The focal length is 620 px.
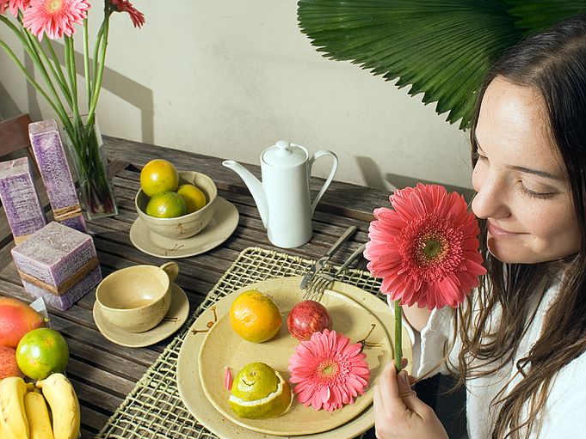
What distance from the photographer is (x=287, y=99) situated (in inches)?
68.9

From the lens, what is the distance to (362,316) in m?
1.03

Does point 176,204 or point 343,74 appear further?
point 343,74

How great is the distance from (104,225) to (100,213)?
4 centimetres

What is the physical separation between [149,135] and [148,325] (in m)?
1.12

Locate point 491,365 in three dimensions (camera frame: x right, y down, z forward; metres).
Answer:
(0.32, 0.24, 1.01)

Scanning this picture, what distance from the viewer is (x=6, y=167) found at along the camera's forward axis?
1.13 metres

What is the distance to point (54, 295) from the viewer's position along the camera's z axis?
3.53 feet

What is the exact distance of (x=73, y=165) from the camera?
1.31 meters

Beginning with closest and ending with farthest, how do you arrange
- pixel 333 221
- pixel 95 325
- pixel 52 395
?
pixel 52 395
pixel 95 325
pixel 333 221

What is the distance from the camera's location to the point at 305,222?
1.22 meters

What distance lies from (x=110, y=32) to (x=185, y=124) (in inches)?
13.7

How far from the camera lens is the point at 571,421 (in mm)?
753

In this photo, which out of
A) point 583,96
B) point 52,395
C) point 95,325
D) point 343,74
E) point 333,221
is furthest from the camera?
point 343,74

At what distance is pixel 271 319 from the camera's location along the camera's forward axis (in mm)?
975

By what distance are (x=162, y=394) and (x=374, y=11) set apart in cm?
71

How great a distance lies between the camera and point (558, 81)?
664 millimetres

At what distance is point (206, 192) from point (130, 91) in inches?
31.1

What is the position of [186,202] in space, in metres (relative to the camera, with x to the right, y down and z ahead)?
(-0.22, -0.04, 1.27)

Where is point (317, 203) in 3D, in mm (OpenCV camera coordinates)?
(54, -35, 1354)

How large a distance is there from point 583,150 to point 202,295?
27.3 inches

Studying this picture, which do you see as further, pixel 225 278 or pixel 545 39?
pixel 225 278

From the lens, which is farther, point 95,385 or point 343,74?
point 343,74
